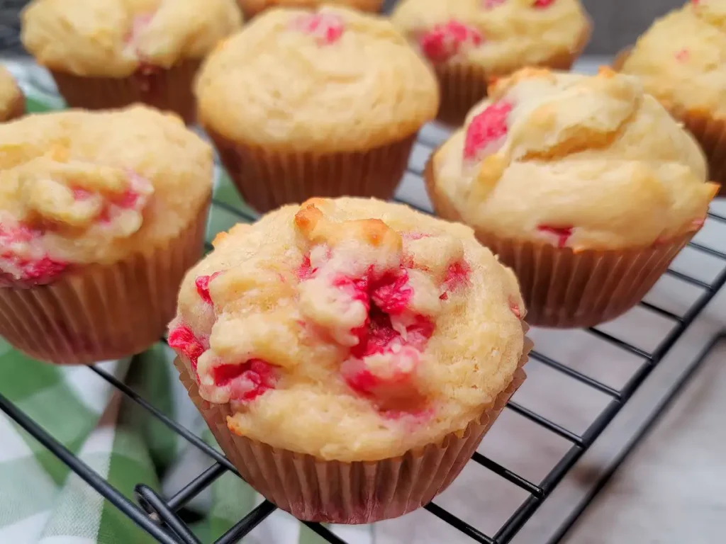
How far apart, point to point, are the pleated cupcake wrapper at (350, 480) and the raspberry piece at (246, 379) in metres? 0.03
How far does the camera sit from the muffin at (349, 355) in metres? 0.20
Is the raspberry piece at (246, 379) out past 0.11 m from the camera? Yes
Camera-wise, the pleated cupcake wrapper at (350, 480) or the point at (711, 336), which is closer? pleated cupcake wrapper at (350, 480)
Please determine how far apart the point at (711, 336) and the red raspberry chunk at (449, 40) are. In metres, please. 0.13
